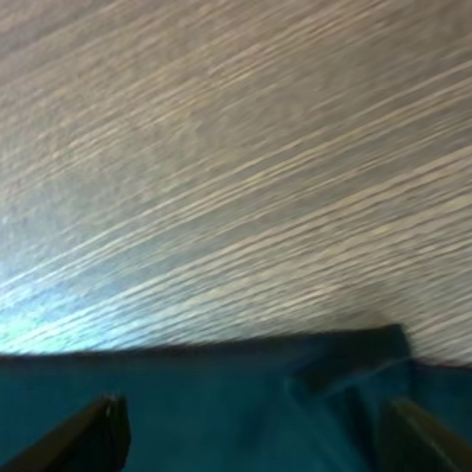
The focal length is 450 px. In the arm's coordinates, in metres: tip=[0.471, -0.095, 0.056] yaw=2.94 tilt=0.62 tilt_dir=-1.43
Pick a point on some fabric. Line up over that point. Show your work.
Fabric: pixel (254, 411)
Going straight down, the gripper lands at: (295, 376)
Error right in the picture ≈ -0.016 m
Error up in the picture ≈ -0.013 m
Picture right, in the arm's axes = (cos(yaw), sin(yaw)) = (cos(2.94), sin(2.94)) = (-0.980, 0.200)
Picture up, in the arm's axes = (-sin(yaw), cos(yaw)) = (-0.200, -0.980)
Move = error right * picture right + error up * picture up = -0.016 * (-0.980, 0.200) + (-0.013) * (-0.200, -0.980) = (0.018, 0.010) m
New position = tip + move = (0.471, -0.095) + (0.018, 0.010) = (0.489, -0.085) m
Length of the move = sqrt(0.018^2 + 0.010^2) = 0.021 m
Lined up before moving (within 0.02 m)? 0.021 >= 0.02, so no
